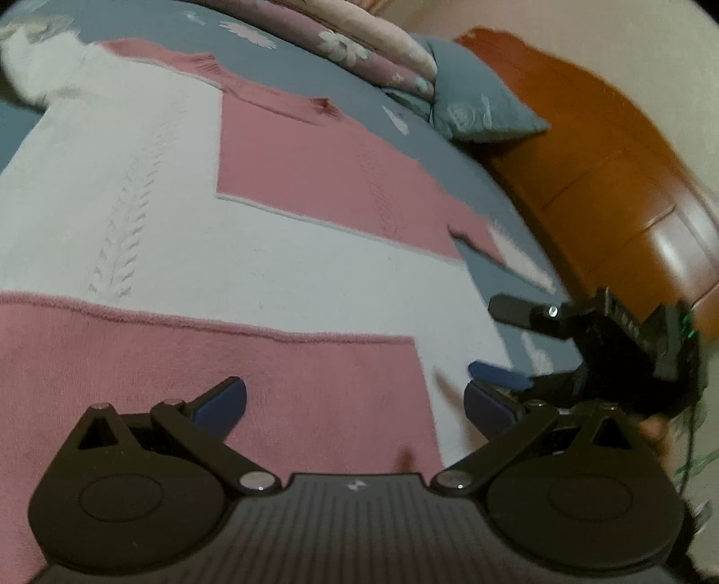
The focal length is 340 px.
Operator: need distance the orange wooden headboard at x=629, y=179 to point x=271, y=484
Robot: 1.168 m
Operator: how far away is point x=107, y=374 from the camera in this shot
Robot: 0.108 m
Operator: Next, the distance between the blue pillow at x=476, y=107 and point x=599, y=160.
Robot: 0.446 m
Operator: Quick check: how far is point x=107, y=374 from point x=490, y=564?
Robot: 0.142 m
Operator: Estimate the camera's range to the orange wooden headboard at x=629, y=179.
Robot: 0.722 m
